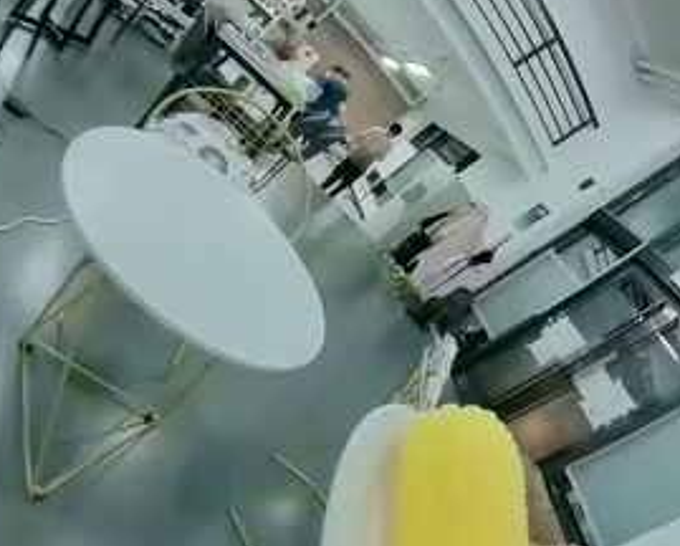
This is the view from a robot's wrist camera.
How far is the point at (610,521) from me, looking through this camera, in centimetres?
234.6 cm from the camera.
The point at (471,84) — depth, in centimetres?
511.5 cm, roughly.
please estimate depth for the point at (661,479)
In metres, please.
It's roughly 2.324 m from the lens.
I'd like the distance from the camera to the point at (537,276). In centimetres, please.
Close to 460.6 cm.
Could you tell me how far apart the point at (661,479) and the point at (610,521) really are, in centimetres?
56.8 cm
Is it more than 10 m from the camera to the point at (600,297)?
No
